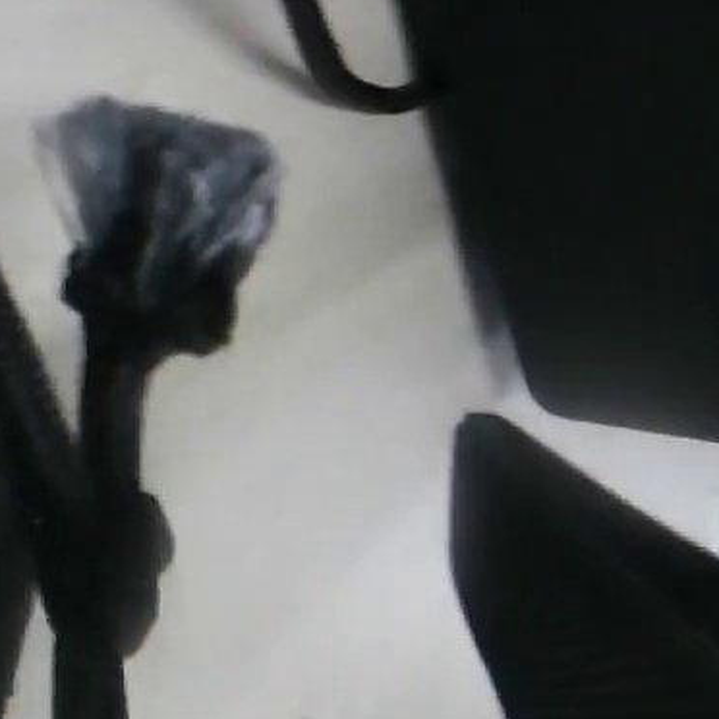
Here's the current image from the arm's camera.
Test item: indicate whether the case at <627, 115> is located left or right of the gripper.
Right
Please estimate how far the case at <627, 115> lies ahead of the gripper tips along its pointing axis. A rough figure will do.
Approximately 0.13 m
